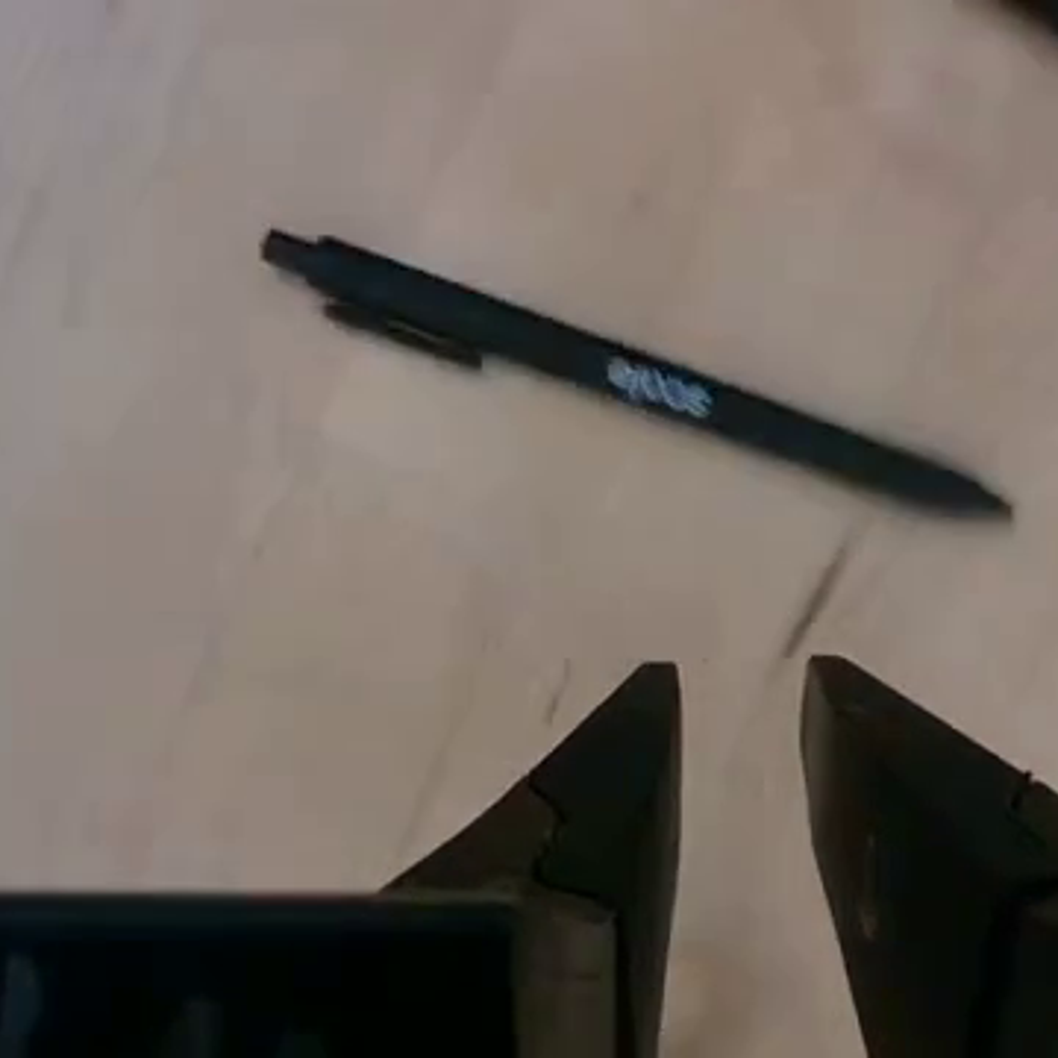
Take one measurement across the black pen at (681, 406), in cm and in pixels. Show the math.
Actual size ≈ 14.4 cm
Edges: (266, 254), (981, 516)
Size in the image = √((981 - 266)² + (516 - 254)²) = 761 px
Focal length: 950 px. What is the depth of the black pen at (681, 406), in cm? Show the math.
Distance from the camera = focal length × actual size / size in the image = 950 × 14.4 / 761 = 18.0 cm
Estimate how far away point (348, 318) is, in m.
0.175
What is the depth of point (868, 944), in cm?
8.0
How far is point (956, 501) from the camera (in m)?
0.184
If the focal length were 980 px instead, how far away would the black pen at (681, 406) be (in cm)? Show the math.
Distance from the camera = focal length × actual size / size in the image = 980 × 14.4 / 761 = 18.5 cm
